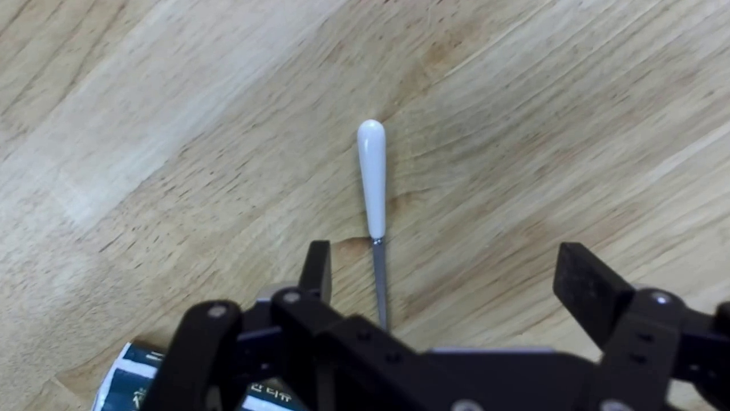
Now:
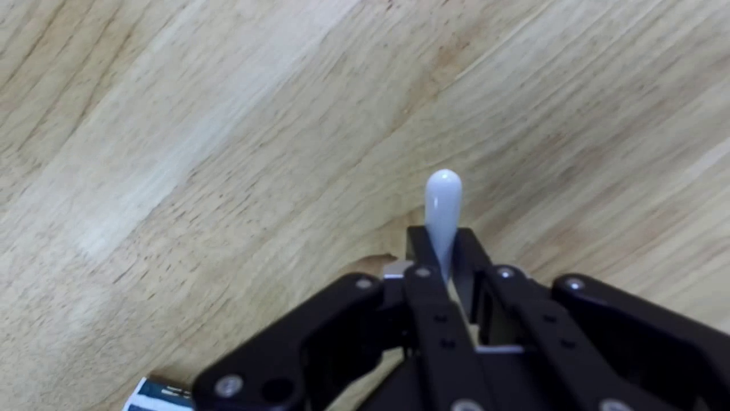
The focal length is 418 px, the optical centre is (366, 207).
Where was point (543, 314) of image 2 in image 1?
on the gripper
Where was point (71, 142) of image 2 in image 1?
[59, 111]
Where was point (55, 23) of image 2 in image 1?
out of view
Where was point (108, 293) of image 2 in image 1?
[94, 261]
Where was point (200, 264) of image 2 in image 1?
[188, 237]
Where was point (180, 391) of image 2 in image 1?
[163, 356]
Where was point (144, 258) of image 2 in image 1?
[131, 229]
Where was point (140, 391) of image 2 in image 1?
[125, 356]
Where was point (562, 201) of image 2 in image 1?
[534, 195]
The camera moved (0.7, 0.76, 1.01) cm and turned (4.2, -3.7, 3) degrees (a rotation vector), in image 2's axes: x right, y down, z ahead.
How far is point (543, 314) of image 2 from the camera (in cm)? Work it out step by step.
Match in image 1: it moves with the camera, so can't triangulate
Depth ≈ 10.0 cm
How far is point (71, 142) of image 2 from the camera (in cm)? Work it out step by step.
Match in image 1: (59, 111)
Lens distortion: small
Without the rotation = (59, 111) rotated by (-4.2, 3.7, -3) degrees = (99, 161)
Parallax in x = 99 - 71 = 28 px
Pixels from centre = 99 - 366 = -267 px
Depth = (focal length * move right - pixels from centre * move ahead) / parallax = (418 * 0.7 - (-267) * 1.01) / 28 = (292.6 - (-269.67)) / 28 = 562.27 / 28 = 20.1 cm
